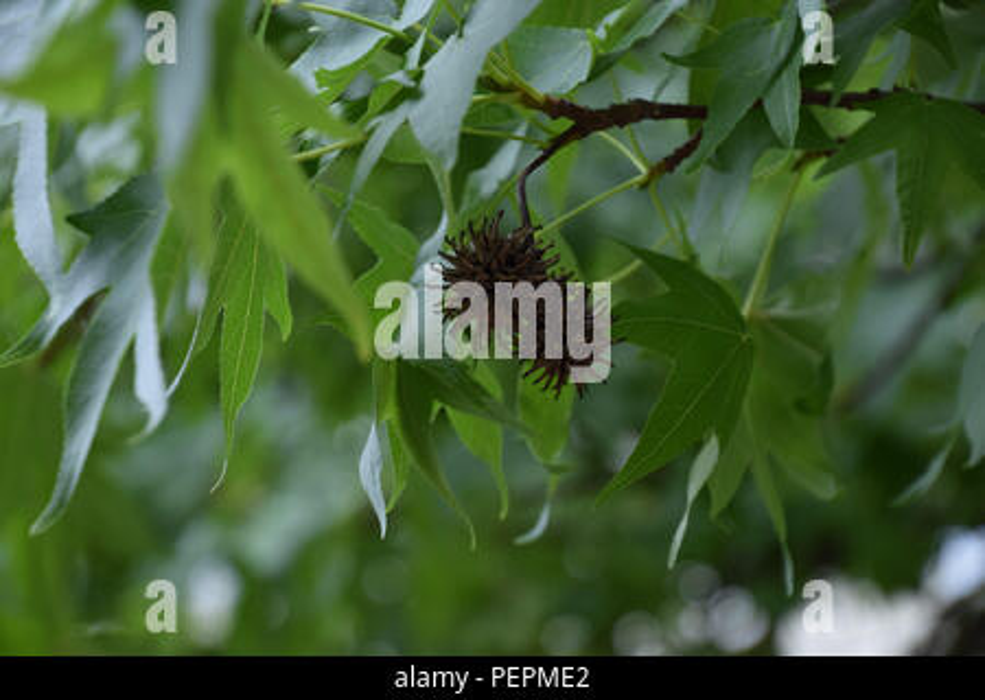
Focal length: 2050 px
Q1. How far back from the lens is the spiky seed pod at pixel x=515, y=267? Report lengths in mm.
A1. 415 millimetres

Q2. Does a 60 millimetres opening suffice to grasp the spiky seed pod at pixel x=515, y=267 across its width? Yes or no?
A2. yes

Q3. Determine the length of the spiky seed pod at pixel x=515, y=267. Report lengths in mm.
A3. 41 millimetres

Q4. distance the spiky seed pod at pixel x=515, y=267 and the green leaf at pixel x=110, y=322
Report lengths in mm.
A4. 82 millimetres

